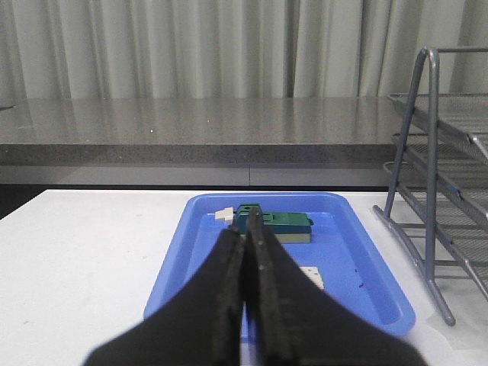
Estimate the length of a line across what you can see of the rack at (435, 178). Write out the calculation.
Physical span ≈ 27.3 cm
Opposite edges: (430, 47), (430, 292)
Span in the image = 292 − 47 = 245 px
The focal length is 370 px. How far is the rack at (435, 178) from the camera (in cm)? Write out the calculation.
Distance from the camera = focal length × physical span ÷ span in the image = 370 × 27.3 ÷ 245 = 41.2 cm
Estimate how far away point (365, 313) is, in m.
0.401
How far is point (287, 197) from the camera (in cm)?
63.8
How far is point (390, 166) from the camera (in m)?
0.627
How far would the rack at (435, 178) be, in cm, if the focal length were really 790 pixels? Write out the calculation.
Distance from the camera = focal length × physical span ÷ span in the image = 790 × 27.3 ÷ 245 = 88.0 cm
